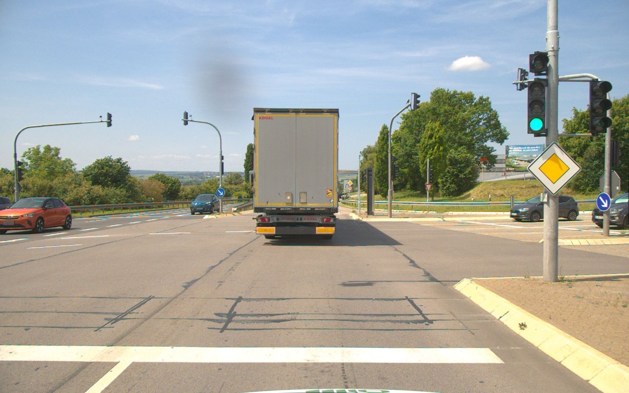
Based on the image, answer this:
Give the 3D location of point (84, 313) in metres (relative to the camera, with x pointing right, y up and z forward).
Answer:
(-3.02, -1.47, 6.79)

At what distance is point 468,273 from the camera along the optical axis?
10.7 metres

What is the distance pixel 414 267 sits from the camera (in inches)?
443

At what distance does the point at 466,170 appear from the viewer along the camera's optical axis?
189ft

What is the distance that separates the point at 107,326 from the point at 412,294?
4404 mm

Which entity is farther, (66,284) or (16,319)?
(66,284)

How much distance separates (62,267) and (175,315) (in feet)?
18.4

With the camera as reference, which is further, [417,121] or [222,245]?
[417,121]

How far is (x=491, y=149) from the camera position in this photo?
223 feet

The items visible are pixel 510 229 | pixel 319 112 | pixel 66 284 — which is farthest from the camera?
pixel 510 229

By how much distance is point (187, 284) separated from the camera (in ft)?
30.0

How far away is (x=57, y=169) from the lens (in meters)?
69.1

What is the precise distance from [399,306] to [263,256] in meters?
6.52

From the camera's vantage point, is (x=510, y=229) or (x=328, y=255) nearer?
(x=328, y=255)

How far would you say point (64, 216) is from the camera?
24244 millimetres

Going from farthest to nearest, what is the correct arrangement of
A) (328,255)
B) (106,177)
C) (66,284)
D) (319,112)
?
(106,177) → (319,112) → (328,255) → (66,284)

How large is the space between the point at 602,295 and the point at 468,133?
63.7 meters

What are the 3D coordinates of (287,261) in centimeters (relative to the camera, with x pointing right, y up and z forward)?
(-76, -151, 1229)

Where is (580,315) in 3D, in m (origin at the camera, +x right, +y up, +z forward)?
(3.03, -1.36, 6.16)

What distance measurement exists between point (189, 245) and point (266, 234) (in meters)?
2.49

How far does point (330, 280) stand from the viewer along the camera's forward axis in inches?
381

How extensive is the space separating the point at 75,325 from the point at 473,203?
131ft

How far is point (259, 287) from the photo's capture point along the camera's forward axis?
29.0 ft
